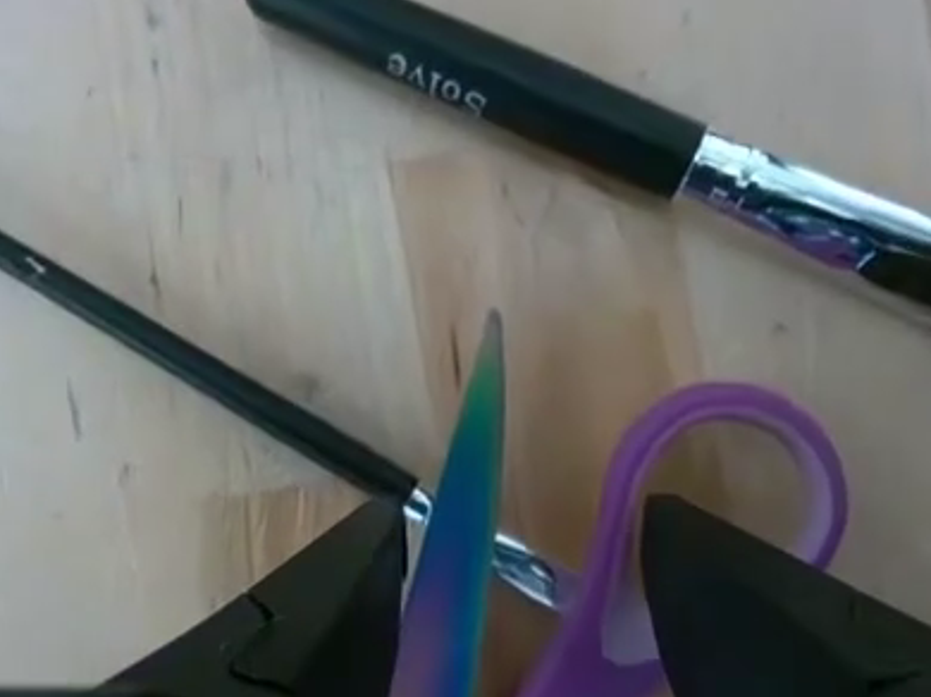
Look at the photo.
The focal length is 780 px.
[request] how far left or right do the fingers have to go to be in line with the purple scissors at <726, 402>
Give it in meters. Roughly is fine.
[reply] My estimate is 0.03 meters right.
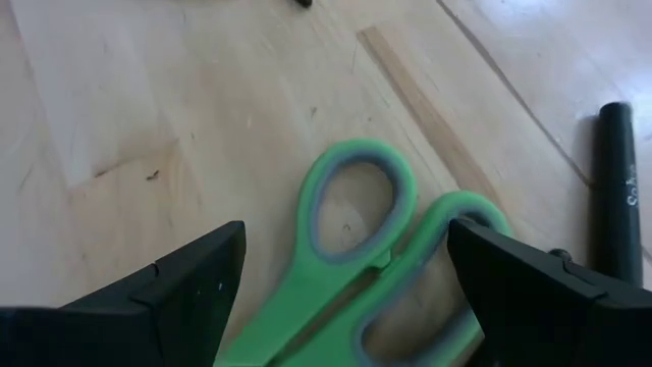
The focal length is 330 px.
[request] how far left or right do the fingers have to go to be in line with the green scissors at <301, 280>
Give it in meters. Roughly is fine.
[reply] My estimate is 0.02 meters left.
